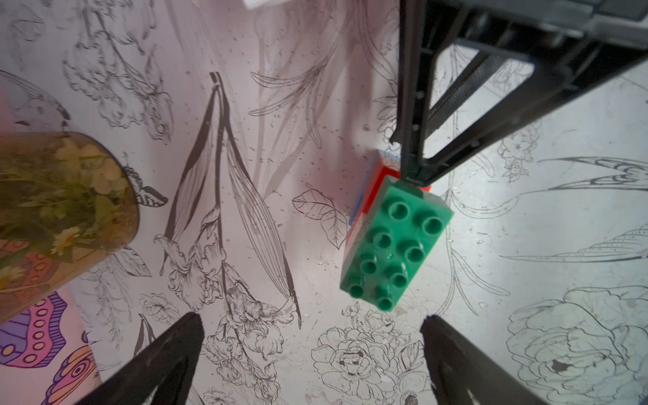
To center on the green brick, the arm must translate right.
Projected onto the approach axis, the distance from the fingertips to the green brick comes to 2.7 cm.
